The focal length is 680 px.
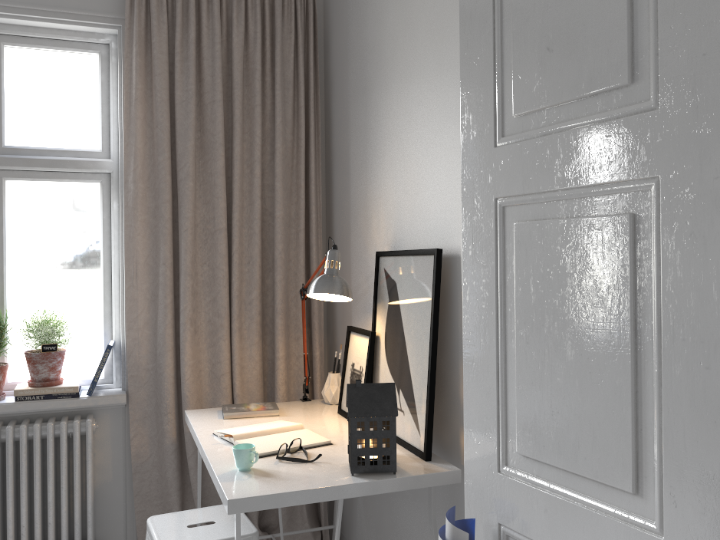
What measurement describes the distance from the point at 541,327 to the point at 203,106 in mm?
2008

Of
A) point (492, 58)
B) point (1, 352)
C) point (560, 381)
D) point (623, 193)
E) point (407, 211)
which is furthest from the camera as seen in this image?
point (1, 352)

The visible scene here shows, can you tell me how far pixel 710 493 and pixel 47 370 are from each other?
2458mm

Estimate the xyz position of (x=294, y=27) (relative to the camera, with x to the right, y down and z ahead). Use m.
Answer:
(-0.29, -1.08, 3.02)

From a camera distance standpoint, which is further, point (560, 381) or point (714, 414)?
point (560, 381)

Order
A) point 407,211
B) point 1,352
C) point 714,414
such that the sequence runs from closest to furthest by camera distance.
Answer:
point 714,414 < point 407,211 < point 1,352

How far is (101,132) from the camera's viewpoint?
2.94m

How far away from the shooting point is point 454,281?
198 centimetres

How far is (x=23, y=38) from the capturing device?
9.30 feet

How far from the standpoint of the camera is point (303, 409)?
2671 mm

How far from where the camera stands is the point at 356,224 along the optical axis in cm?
278

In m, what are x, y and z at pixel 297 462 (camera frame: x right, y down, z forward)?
(-0.18, 0.56, 1.97)

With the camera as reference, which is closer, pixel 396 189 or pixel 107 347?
pixel 396 189

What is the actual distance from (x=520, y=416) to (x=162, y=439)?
1838mm

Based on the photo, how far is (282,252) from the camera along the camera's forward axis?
294 cm

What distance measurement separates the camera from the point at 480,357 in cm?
155

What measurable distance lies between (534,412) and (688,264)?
467mm

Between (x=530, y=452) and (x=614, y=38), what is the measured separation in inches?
32.5

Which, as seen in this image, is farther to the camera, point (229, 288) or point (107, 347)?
point (229, 288)

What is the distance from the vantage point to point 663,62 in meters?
1.12

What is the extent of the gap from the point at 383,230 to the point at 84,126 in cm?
143

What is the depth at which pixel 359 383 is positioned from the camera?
1889 mm

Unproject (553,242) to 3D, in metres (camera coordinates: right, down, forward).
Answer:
(0.38, -0.05, 1.34)
